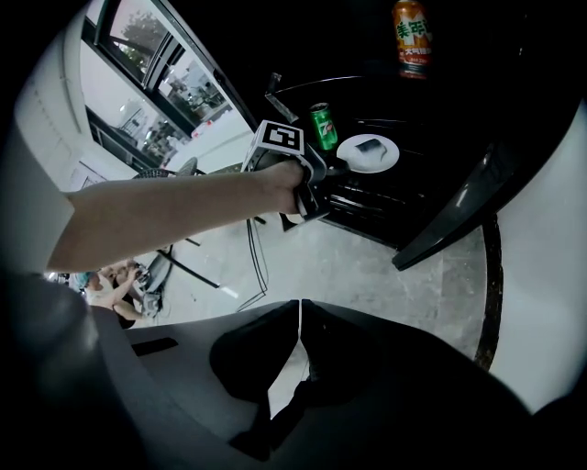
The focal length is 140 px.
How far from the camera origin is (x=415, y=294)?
0.354 metres

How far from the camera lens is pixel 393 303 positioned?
370mm

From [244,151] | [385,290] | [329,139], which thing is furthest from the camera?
[244,151]

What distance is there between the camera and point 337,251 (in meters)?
0.497

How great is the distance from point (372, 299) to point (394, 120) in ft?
1.851

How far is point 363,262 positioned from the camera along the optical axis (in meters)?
0.451

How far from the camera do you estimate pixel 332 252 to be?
19.82 inches

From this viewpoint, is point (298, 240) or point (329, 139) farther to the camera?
point (298, 240)

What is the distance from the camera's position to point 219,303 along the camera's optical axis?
60.2 centimetres

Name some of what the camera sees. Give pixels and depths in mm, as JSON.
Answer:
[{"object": "grey floor", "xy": [367, 261], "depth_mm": 448}]

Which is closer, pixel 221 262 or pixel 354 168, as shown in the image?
pixel 354 168

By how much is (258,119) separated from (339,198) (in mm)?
317

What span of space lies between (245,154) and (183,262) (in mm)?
892

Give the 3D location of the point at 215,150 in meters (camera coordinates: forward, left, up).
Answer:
(0.759, 0.574, 0.565)

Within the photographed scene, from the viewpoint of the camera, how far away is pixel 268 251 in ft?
2.002

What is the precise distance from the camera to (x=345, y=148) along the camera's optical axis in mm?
319

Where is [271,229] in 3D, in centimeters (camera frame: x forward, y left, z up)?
(64.9, 13.7, 2.5)

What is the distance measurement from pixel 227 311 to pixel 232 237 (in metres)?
0.390
